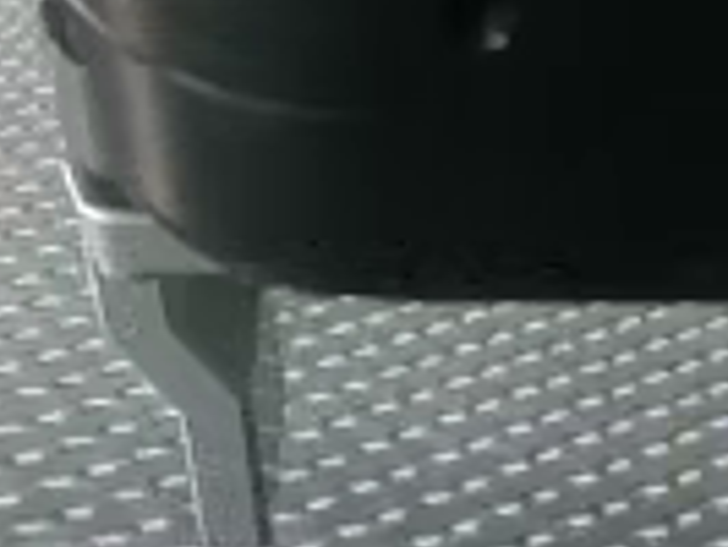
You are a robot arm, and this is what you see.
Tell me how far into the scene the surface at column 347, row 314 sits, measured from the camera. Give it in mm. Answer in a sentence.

The distance between the lens and the surface at column 347, row 314 is 532mm.

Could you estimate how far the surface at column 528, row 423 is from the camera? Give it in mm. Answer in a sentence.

The estimated depth of the surface at column 528, row 423 from the camera is 484mm.

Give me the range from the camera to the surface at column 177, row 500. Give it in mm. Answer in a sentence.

Along the camera's viewing axis, the surface at column 177, row 500 is 441mm out.

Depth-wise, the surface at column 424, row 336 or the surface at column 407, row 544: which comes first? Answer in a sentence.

Depth-wise, of the surface at column 424, row 336 and the surface at column 407, row 544, the nearer is the surface at column 407, row 544.

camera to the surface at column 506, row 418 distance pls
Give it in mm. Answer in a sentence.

In camera coordinates, the surface at column 506, row 418 has a depth of 486mm.

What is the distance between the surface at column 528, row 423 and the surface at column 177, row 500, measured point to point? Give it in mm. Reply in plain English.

Straight-line distance, the surface at column 528, row 423 to the surface at column 177, row 500: 108mm.

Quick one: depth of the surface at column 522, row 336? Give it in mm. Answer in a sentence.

In this image, the depth of the surface at column 522, row 336 is roughly 526mm.

